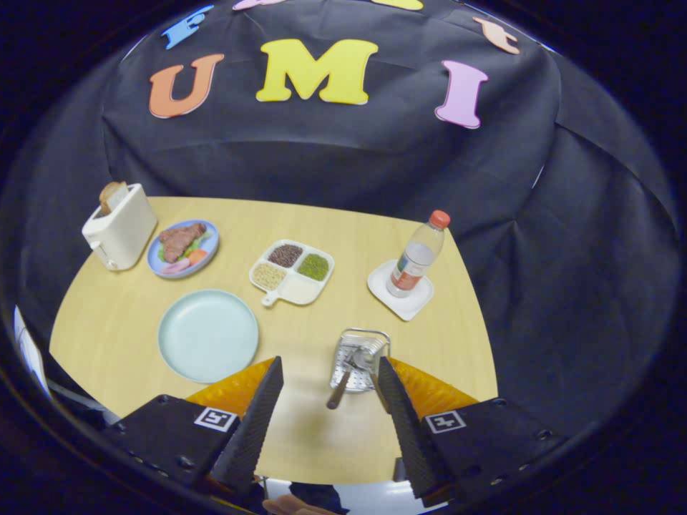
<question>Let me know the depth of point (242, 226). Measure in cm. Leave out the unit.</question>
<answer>59.0</answer>
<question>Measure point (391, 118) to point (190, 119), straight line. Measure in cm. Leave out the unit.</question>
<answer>66.2</answer>
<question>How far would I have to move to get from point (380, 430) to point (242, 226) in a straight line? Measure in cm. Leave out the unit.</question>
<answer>63.1</answer>
